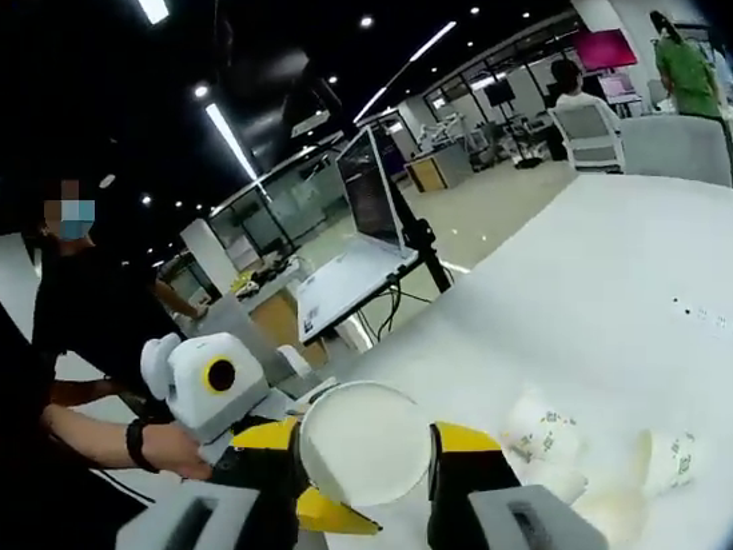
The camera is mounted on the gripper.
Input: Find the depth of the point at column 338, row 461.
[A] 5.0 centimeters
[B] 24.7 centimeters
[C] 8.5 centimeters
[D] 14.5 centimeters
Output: [C] 8.5 centimeters
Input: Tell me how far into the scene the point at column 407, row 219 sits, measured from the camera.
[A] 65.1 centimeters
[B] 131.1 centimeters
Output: [A] 65.1 centimeters
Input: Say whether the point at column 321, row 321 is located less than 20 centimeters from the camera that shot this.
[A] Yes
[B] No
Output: [B] No
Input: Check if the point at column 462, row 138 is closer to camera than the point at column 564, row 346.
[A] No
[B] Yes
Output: [A] No
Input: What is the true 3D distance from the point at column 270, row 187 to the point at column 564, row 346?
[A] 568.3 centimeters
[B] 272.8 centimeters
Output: [A] 568.3 centimeters
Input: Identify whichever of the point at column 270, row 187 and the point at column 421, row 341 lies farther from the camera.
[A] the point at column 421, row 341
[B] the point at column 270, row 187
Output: [B] the point at column 270, row 187
